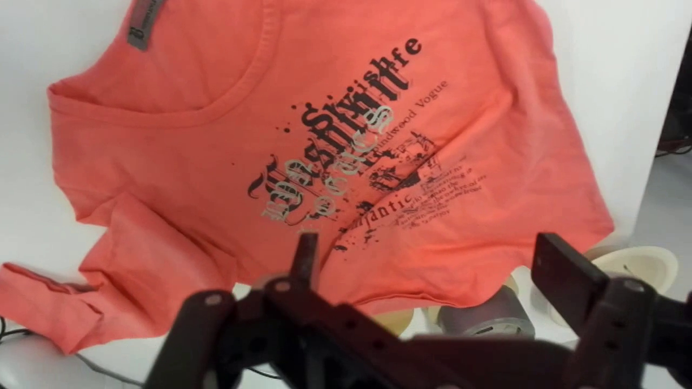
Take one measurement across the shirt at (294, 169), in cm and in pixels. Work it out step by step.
Actual size ≈ 49.3 cm
Edges: (54, 178), (587, 159)
Size in the image = √((587 − 54)² + (178 − 159)²) = 533 px
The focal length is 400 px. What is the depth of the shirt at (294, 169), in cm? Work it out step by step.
Depth = focal length × actual size / size in the image = 400 × 49.3 / 533 = 37.0 cm
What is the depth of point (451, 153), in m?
0.371
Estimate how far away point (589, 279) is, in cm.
12.5
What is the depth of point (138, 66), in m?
0.299
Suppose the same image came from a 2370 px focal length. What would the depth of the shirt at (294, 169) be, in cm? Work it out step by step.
Depth = focal length × actual size / size in the image = 2370 × 49.3 / 533 = 219.2 cm
